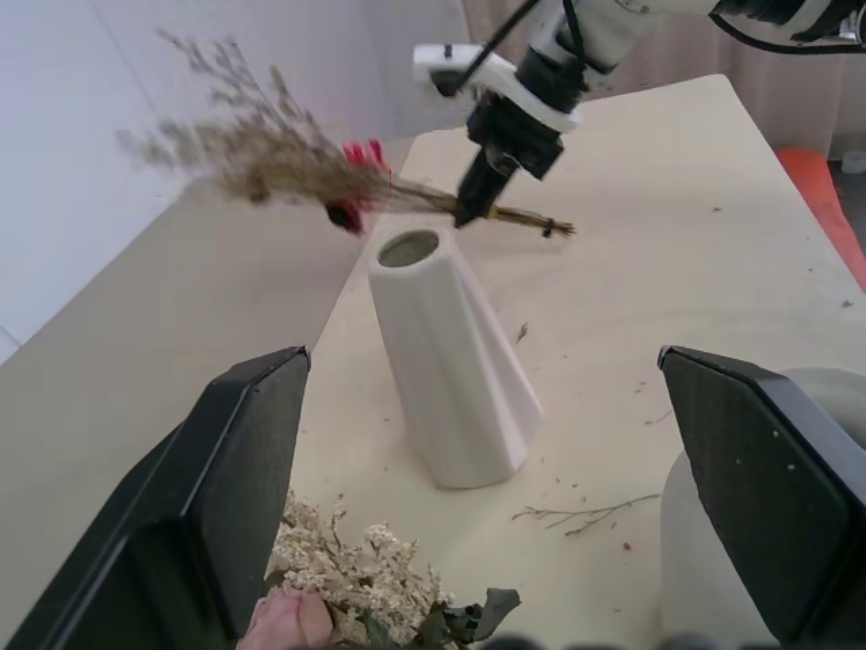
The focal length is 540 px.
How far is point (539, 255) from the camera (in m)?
0.46
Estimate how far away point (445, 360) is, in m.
0.26
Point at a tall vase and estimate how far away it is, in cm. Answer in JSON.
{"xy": [453, 363], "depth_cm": 25.8}
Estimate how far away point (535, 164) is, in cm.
38.2
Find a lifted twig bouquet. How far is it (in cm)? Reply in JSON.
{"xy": [268, 148], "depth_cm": 34.7}
